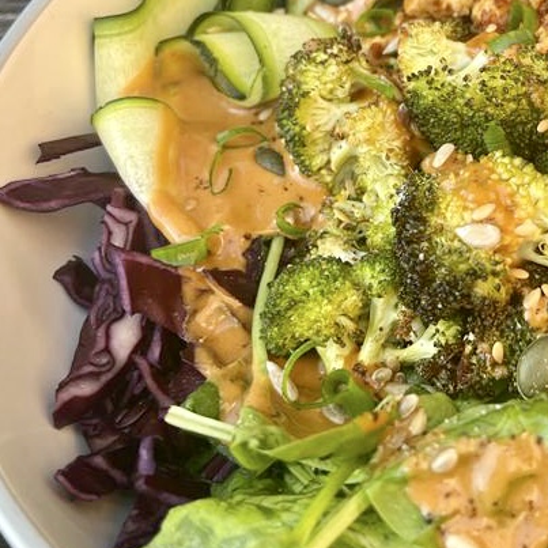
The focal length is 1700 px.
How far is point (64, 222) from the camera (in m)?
0.357
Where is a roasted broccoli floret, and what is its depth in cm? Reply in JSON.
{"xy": [346, 142], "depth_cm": 36.0}
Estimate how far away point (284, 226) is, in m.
0.358
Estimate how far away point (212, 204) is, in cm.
36.7
